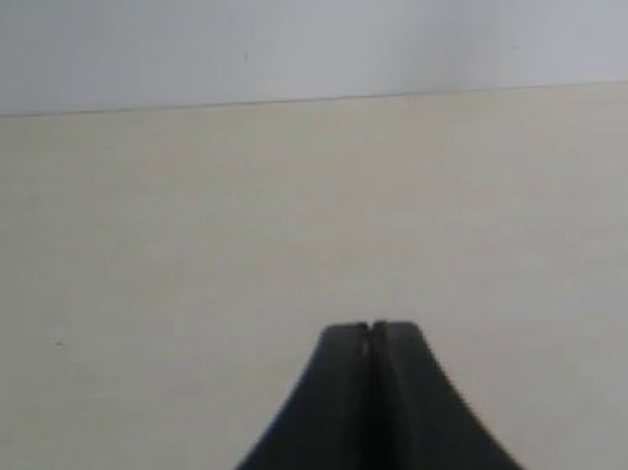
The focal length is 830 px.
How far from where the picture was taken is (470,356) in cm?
49.2

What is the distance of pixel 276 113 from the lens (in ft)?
2.181

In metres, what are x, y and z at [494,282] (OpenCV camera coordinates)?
(0.118, 0.031, 0.542)

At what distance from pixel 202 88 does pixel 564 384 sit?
13.62 inches

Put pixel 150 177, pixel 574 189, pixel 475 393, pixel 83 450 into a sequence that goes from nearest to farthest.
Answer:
pixel 83 450 < pixel 475 393 < pixel 150 177 < pixel 574 189

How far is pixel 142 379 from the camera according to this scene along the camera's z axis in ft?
1.486

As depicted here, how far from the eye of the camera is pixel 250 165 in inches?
23.90

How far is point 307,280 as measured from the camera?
0.524 metres

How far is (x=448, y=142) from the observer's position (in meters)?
0.664

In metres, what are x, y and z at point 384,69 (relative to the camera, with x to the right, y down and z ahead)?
(0.059, -0.139, 0.686)

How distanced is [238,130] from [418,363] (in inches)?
21.64

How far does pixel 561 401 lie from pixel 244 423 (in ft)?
0.585

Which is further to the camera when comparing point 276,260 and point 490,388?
point 276,260

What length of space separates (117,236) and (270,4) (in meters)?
0.210

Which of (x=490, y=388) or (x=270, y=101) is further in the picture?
(x=270, y=101)

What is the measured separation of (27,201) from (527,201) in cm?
35.1

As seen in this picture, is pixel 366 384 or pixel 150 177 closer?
pixel 366 384

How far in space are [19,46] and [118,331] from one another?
230 millimetres

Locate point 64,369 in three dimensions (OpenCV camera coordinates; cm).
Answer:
(-13.0, 6.9, 45.2)

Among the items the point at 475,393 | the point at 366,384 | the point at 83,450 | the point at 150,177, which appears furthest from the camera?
the point at 150,177

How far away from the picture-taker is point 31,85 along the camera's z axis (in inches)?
23.62

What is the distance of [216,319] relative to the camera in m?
0.490

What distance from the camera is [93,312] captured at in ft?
1.588
